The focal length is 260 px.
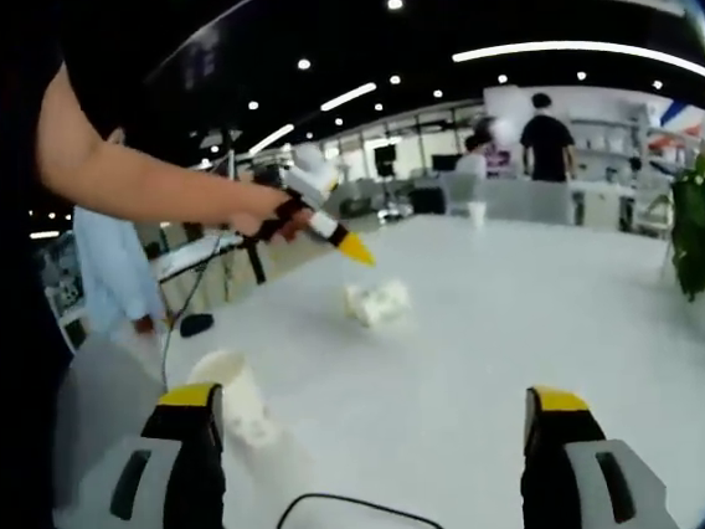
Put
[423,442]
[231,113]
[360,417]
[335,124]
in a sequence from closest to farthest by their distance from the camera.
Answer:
1. [423,442]
2. [360,417]
3. [231,113]
4. [335,124]

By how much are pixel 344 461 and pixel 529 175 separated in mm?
2688

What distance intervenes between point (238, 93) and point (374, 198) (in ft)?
11.898

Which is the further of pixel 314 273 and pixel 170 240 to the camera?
pixel 170 240

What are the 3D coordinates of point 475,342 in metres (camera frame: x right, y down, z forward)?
(0.180, 0.114, 0.345)

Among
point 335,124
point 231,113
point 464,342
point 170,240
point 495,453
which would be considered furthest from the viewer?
point 335,124

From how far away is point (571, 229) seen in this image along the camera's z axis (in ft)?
2.376

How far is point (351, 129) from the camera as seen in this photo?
552.0 centimetres

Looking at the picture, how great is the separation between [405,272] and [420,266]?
0.168 feet

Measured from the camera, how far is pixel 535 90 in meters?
3.069

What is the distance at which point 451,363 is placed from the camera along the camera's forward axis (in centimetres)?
31.9

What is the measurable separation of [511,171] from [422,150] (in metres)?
3.298

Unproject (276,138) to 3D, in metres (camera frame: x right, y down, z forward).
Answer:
(-1.882, -3.042, 5.685)

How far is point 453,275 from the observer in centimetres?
57.5

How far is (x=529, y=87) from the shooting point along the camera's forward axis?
3.141 meters

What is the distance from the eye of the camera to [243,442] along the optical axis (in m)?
0.219

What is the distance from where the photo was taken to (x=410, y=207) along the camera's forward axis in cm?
500.7

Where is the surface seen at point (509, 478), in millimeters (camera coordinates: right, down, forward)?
(137, 192, 144)

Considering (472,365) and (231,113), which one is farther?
(231,113)

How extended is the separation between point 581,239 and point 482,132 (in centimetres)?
252.8

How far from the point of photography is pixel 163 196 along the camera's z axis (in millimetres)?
251

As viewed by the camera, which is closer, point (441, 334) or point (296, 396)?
point (296, 396)

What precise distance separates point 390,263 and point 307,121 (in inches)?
227.32
